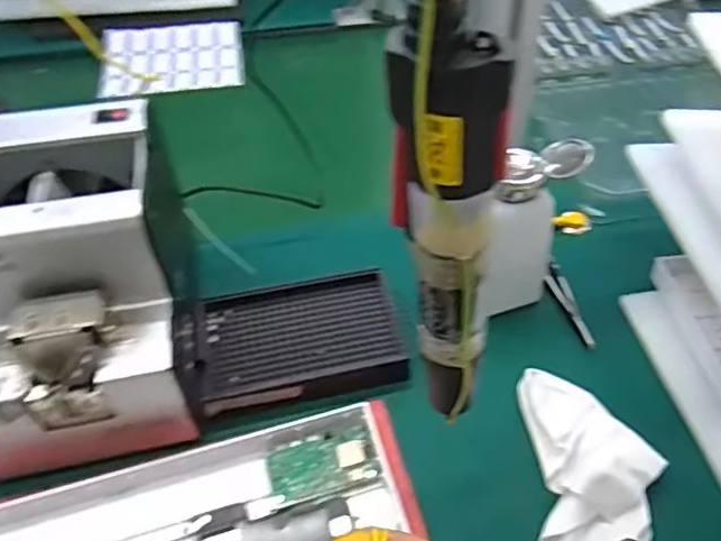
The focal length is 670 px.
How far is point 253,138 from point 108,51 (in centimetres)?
19.3

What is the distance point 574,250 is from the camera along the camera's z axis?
54.4 centimetres

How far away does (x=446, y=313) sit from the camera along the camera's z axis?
0.986 ft

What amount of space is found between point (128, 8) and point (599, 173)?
61.6 cm

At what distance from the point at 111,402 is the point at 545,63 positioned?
0.587m

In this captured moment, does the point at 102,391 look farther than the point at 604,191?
No

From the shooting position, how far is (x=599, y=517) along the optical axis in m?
0.382

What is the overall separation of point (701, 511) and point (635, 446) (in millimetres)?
51

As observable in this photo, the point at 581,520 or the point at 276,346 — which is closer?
the point at 581,520

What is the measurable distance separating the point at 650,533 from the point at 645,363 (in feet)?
0.410

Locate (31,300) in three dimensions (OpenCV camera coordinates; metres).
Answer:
(-0.182, 0.017, 0.398)

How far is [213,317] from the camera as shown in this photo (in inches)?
19.49

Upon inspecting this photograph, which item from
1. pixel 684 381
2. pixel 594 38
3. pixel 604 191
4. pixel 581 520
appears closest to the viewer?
pixel 581 520

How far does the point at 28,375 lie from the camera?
0.392 meters

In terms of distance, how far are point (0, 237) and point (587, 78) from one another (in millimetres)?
598

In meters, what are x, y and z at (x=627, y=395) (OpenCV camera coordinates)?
(0.182, 0.085, 0.438)

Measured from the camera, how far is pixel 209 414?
1.456 ft

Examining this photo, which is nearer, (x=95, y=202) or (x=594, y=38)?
(x=95, y=202)

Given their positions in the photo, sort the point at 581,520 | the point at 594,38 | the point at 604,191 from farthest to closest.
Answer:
1. the point at 594,38
2. the point at 604,191
3. the point at 581,520

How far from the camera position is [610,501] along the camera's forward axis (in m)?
0.383

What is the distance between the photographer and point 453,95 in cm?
21.9

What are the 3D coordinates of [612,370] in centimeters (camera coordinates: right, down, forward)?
(17.7, 7.0, 45.3)

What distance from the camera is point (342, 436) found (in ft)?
1.396
